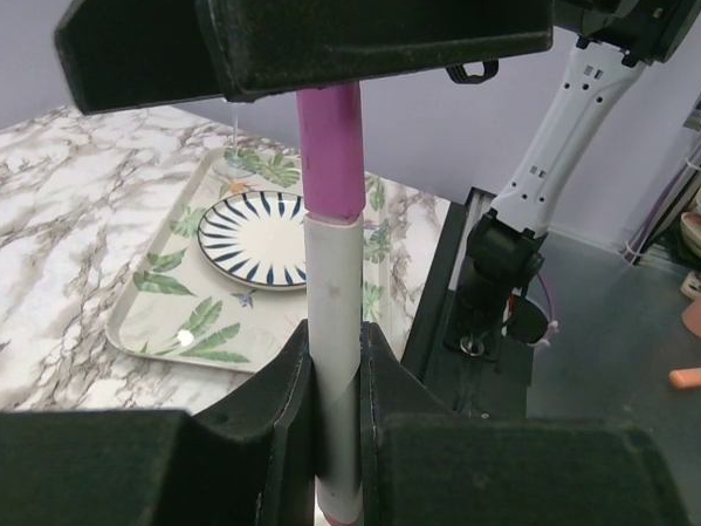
* **camera depth of the spot at 341,439:** 11 centimeters.
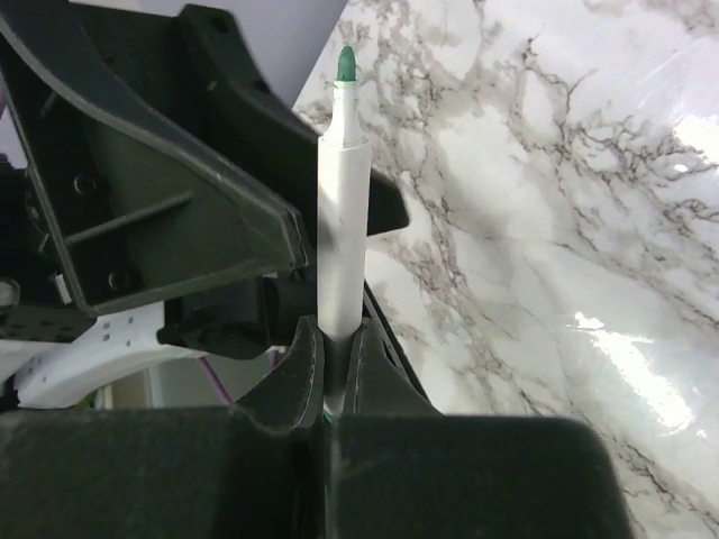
* **camera depth of the spot at 44,382:** 39 centimeters.
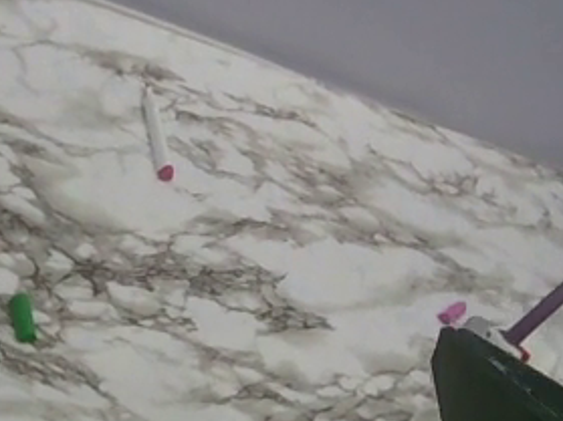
* **camera depth of the spot at 338,222:** 71 centimeters.
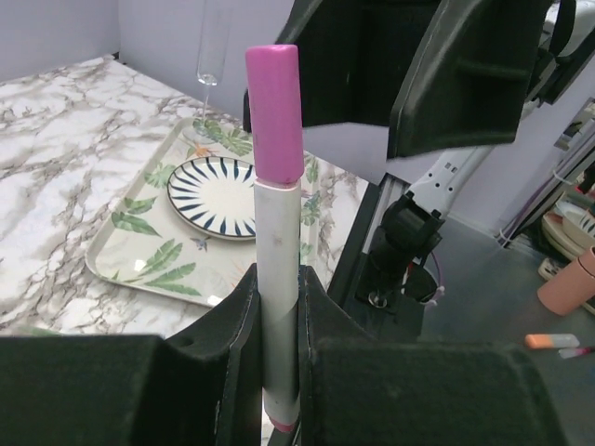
* **camera depth of the spot at 295,59:** 8 centimeters.
